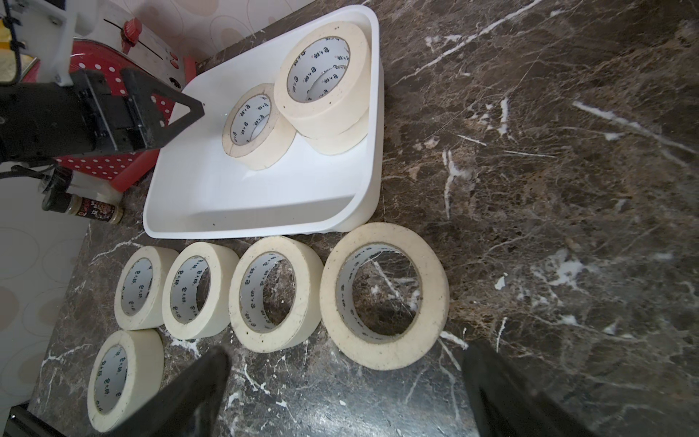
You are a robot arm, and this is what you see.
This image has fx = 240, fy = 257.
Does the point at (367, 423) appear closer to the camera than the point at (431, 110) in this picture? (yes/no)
yes

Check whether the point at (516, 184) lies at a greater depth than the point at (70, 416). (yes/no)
no

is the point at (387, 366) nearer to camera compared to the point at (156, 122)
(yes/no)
yes

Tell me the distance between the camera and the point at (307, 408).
around 0.252 m

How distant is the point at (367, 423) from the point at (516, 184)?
around 0.246 m

